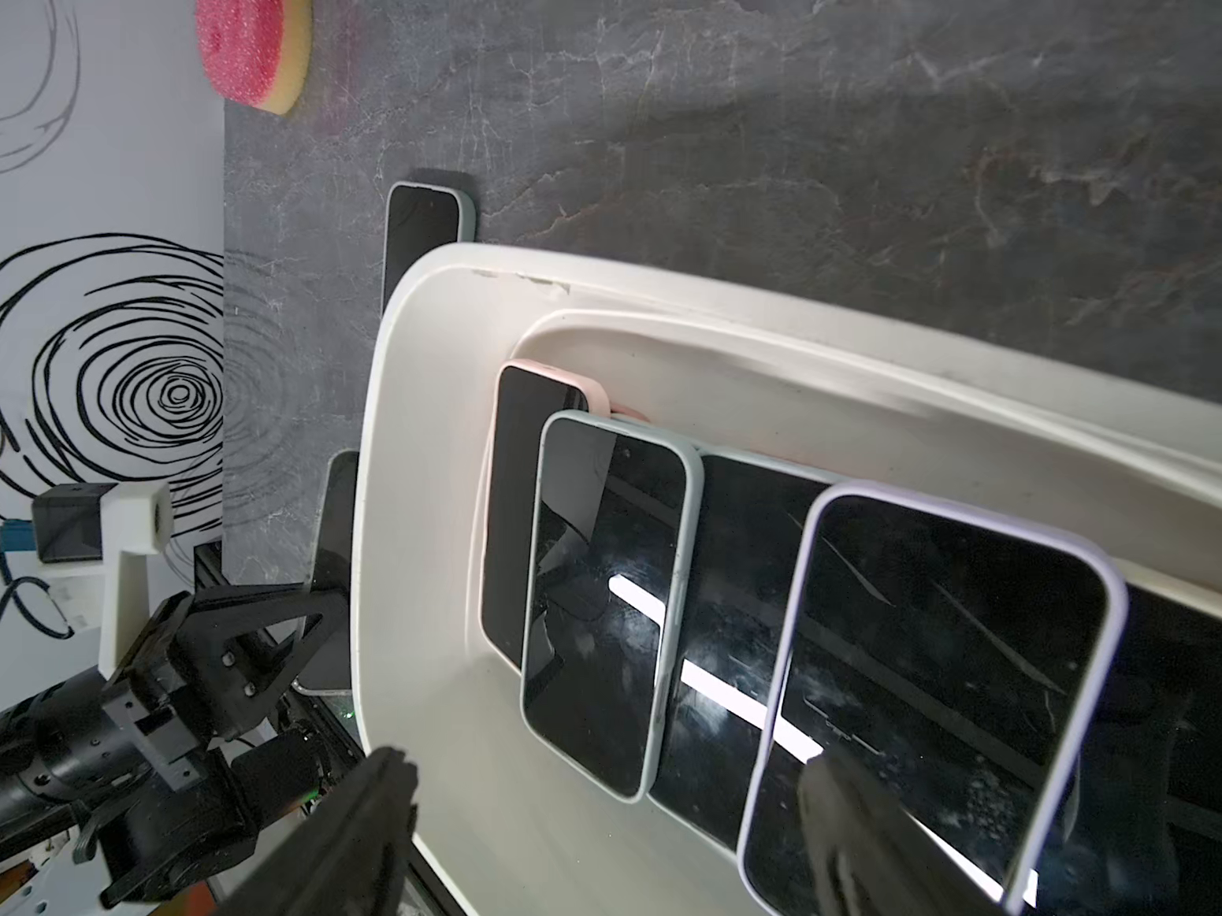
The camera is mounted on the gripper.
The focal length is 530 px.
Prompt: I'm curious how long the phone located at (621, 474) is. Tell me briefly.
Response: It measures roughly 0.148 m.

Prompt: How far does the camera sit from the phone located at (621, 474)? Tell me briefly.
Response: About 0.204 m from the camera.

